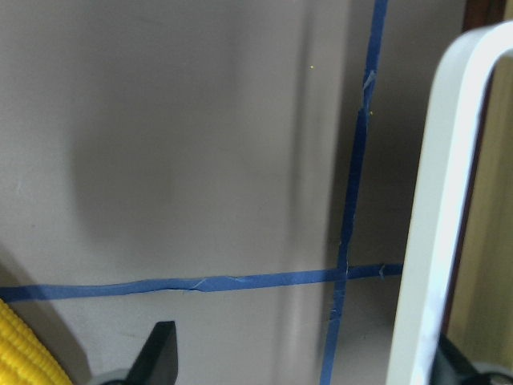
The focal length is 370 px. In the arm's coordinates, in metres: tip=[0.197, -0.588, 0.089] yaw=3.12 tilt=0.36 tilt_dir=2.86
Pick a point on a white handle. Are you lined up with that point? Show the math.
White handle: pixel (433, 208)
Where the gripper would land: (229, 253)
Error right in the picture ≈ 0.039 m
Error up in the picture ≈ 0.057 m
Picture right, in the arm's axes = (cos(yaw), sin(yaw)) = (cos(3.12), sin(3.12)) = (-1.000, 0.022)
Picture up, in the arm's axes = (-sin(yaw), cos(yaw)) = (-0.022, -1.000)
Move = error right × picture right + error up × picture up = 0.039 × (-1.000, 0.022) + 0.057 × (-0.022, -1.000) = (-0.040, -0.056) m
Goal = tip + move = (0.197, -0.588) + (-0.040, -0.056) = (0.157, -0.644) m
Length of the move = √((-0.040)² + (-0.056)²) = 0.069 m
Lined up (within 0.02 m)? 0.069 ≥ 0.02, so no
